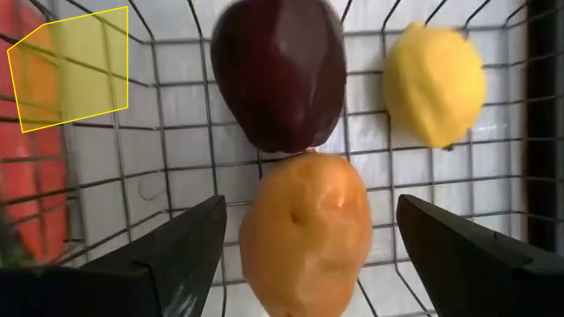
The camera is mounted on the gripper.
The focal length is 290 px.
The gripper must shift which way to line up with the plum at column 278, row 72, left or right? My answer: left.
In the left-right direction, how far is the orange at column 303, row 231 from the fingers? My estimate is 3 millimetres to the left.
